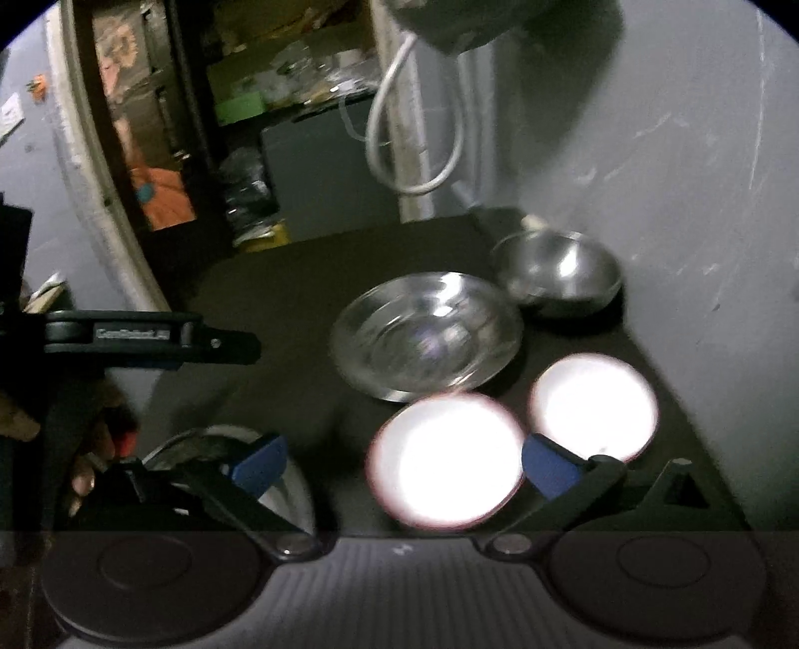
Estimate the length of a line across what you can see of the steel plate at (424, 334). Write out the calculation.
Physical span: about 15.6 cm
Edges: (331, 354), (520, 315)
Apparent span = sqrt((520 - 331)^2 + (354 - 315)^2) = 193 px
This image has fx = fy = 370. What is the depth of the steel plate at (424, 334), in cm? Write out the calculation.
Distance from the camera = focal length * physical span / apparent span = 370 * 15.6 / 193 = 29.9 cm
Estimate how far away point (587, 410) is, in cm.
21.4
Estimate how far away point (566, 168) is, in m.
0.352
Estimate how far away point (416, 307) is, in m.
0.347
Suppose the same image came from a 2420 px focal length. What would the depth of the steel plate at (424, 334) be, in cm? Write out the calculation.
Distance from the camera = focal length * physical span / apparent span = 2420 * 15.6 / 193 = 195.6 cm
